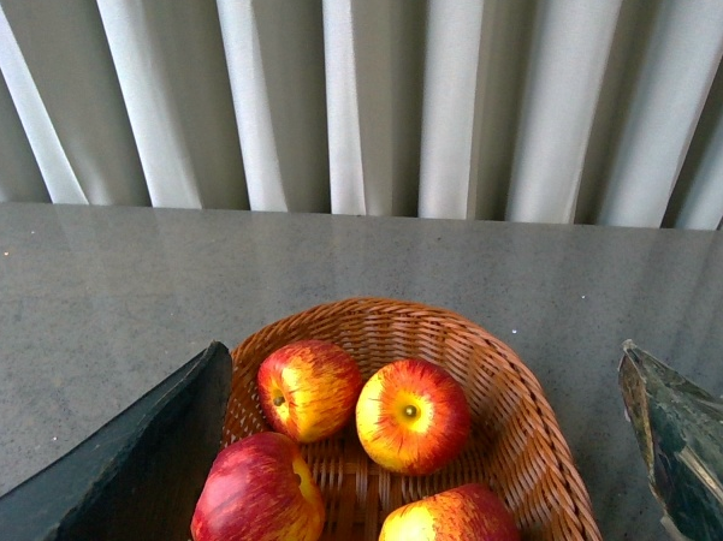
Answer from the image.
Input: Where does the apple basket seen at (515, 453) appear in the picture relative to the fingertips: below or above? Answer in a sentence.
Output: The apple basket seen at (515, 453) appears below the fingertips in the picture.
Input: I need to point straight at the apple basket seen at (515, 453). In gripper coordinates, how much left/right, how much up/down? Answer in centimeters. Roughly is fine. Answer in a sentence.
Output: The sideways and vertical offset from the gripper's axis to the apple basket seen at (515, 453) is 8 centimetres to the right and 19 centimetres down.
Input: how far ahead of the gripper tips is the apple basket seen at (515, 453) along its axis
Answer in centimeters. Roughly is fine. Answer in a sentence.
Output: Ignoring sideways offset, the apple basket is ahead of the fingertips along the gripper's pointing direction by 12 centimetres.
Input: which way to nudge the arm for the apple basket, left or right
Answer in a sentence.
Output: The apple basket is positioned to the gripper's right.
